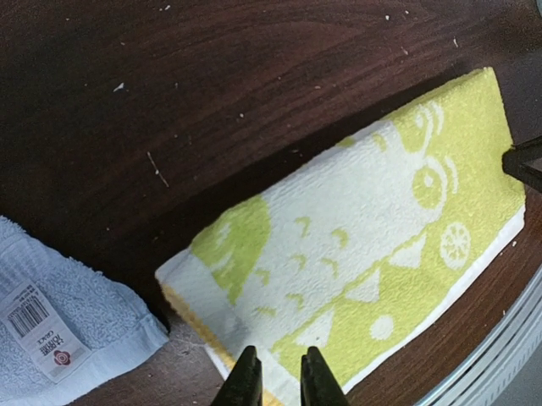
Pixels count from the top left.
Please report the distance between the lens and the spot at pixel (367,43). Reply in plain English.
The spot at pixel (367,43) has a depth from the camera of 5.5 in.
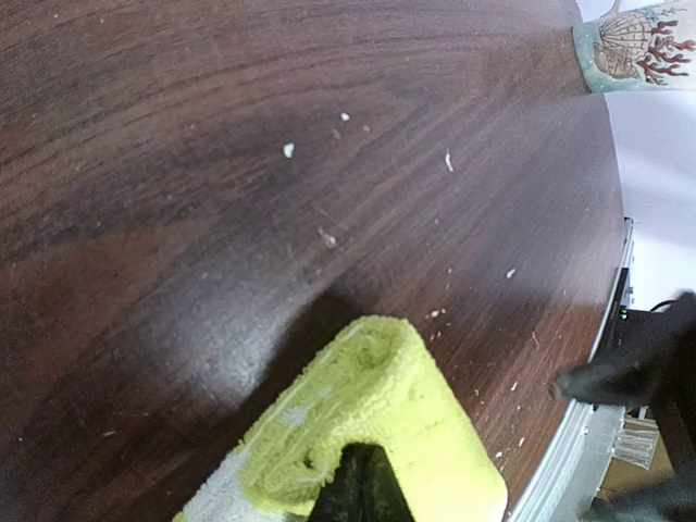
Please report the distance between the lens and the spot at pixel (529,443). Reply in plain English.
The spot at pixel (529,443) has a depth from the camera of 8.4 in.
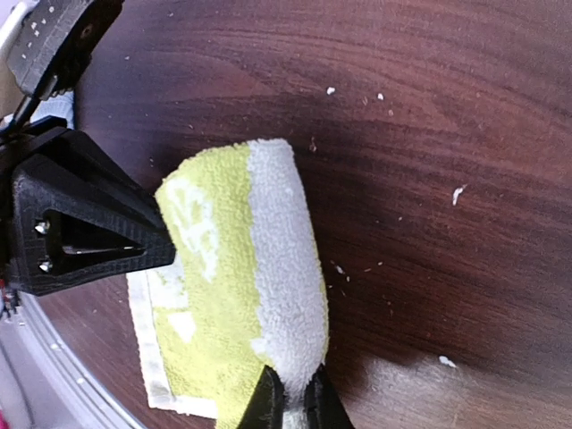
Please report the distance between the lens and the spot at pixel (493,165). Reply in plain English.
The spot at pixel (493,165) has a depth from the camera of 3.8 in.
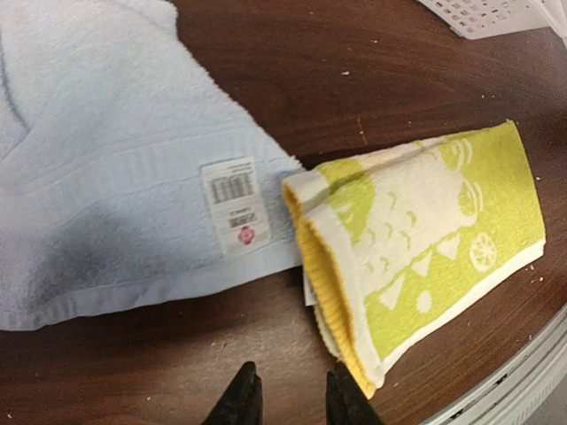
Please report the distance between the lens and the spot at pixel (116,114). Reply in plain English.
The spot at pixel (116,114) has a depth from the camera of 4.4 in.
